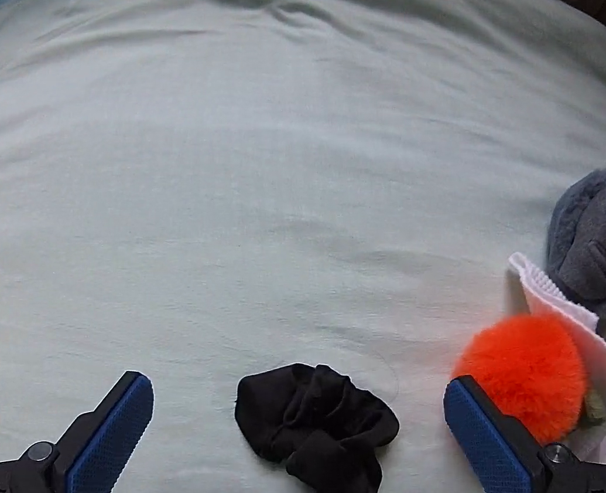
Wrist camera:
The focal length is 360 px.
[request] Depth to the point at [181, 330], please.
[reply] ~16.5 cm
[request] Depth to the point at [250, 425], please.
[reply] ~14.1 cm
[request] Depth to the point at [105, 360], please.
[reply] ~15.4 cm
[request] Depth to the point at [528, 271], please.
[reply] ~18.0 cm
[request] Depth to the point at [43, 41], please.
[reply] ~25.0 cm
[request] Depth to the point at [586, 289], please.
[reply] ~16.9 cm
